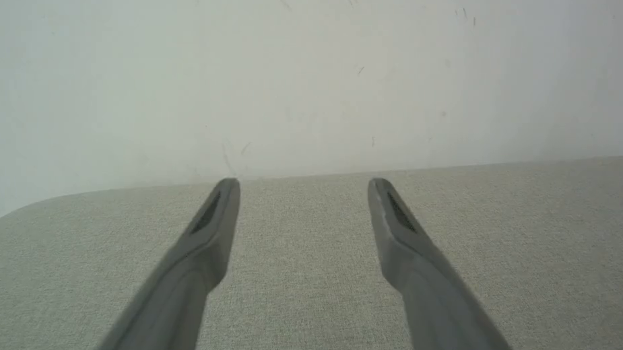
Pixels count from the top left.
Pick the farther one: the spot at pixel 48,250 or the spot at pixel 107,51.
a) the spot at pixel 48,250 b) the spot at pixel 107,51
Answer: b) the spot at pixel 107,51
Is the gap between the camera and the spot at pixel 269,182 smaller than 100 cm?
a) No b) Yes
Answer: b) Yes
Judging from the image, how far is the spot at pixel 48,250 from the spot at pixel 260,339?
a) 3.2 cm b) 25.9 cm c) 12.9 cm d) 6.4 cm
Answer: b) 25.9 cm
Is the spot at pixel 250,15 further away from the camera than the spot at pixel 260,339?
a) No b) Yes
Answer: b) Yes
